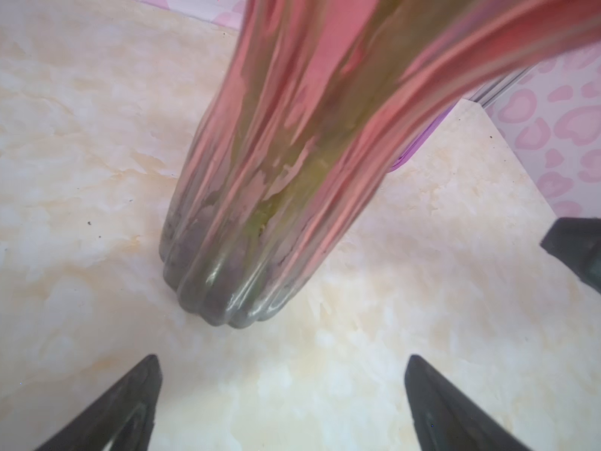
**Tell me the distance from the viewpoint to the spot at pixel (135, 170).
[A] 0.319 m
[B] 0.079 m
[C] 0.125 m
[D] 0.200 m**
D

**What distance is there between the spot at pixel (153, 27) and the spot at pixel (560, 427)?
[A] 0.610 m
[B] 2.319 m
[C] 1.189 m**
A

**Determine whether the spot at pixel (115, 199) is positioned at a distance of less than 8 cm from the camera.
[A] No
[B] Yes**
A

